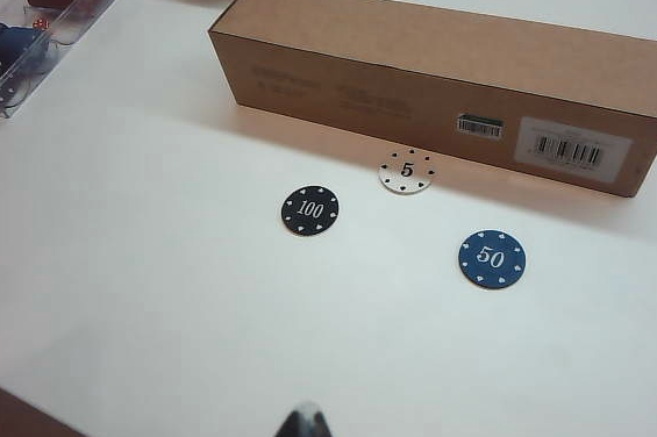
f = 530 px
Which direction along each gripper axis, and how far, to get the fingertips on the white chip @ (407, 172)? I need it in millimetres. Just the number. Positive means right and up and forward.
[39, -85, 256]
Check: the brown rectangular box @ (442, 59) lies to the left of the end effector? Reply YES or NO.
NO
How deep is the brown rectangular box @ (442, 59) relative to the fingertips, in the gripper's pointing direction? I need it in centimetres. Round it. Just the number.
26
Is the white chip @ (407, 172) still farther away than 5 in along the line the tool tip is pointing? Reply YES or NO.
YES
